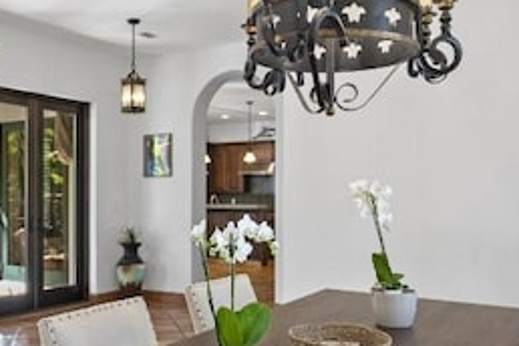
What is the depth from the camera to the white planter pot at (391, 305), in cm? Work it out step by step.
Edge pixels: (371, 307), (417, 307)
True size across the view ≈ 16.8 cm
Size in the image = 417 − 371 = 46 px
Focal length ≈ 650 px
Distance = focal length × true size ÷ size in the image = 650 × 16.8 ÷ 46 = 237.4 cm
